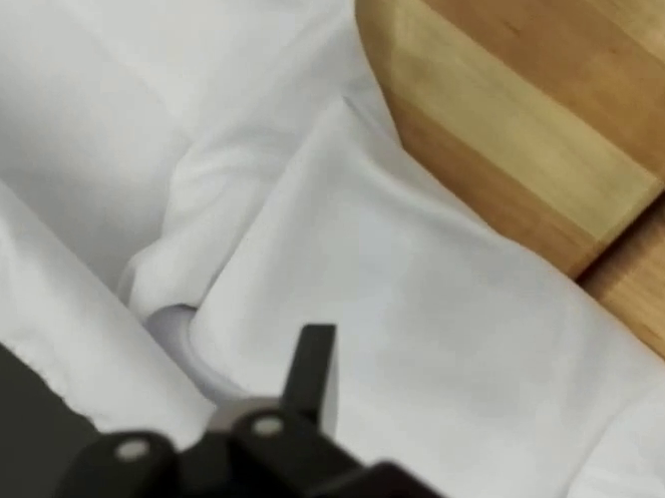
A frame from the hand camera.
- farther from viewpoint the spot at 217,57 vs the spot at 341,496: the spot at 217,57
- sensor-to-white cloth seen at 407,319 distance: 10 inches
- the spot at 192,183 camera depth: 10 inches
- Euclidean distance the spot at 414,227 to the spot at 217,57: 3 inches
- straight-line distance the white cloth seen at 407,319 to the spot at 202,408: 3 inches
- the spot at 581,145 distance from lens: 8 inches
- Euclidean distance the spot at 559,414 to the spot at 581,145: 4 inches
